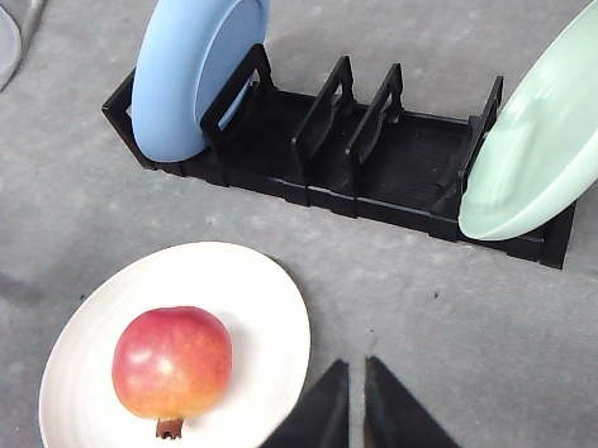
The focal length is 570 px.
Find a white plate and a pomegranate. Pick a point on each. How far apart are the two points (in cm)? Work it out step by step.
White plate: at (256, 299), depth ≈ 45.2 cm
Pomegranate: at (172, 361), depth ≈ 35.6 cm
Offset in the image plane ≈ 4.5 cm
Depth offset = 45.2 − 35.6 = 9.6 cm
Total distance = √(offset in the image plane² + depth offset²) = √(4.5² + 9.6²) = 10.6 cm
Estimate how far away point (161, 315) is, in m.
0.374
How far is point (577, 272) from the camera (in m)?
0.425
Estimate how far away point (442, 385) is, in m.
0.396
